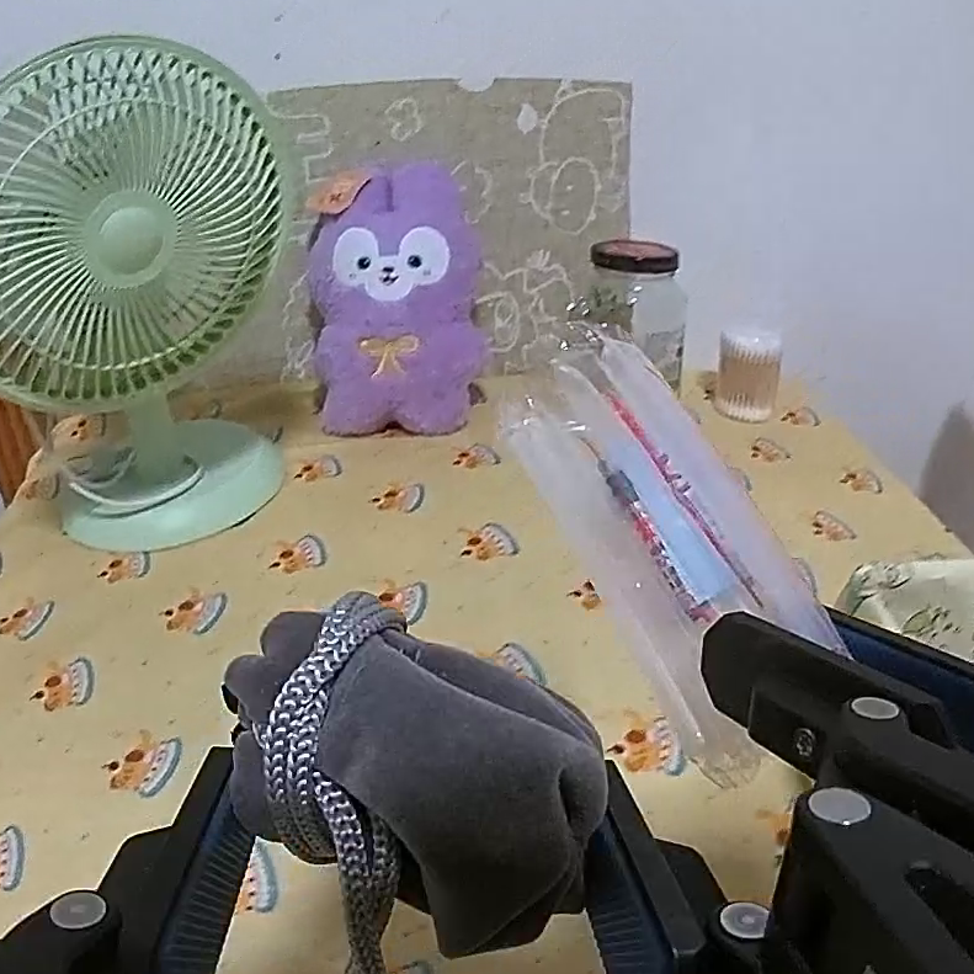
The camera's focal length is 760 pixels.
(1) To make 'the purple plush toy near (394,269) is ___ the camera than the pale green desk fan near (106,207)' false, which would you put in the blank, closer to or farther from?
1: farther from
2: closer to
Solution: 2
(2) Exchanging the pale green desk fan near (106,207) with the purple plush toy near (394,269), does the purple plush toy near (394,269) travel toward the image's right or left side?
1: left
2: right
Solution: 1
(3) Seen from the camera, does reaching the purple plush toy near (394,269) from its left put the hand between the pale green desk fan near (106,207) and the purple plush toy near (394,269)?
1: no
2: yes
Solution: 2
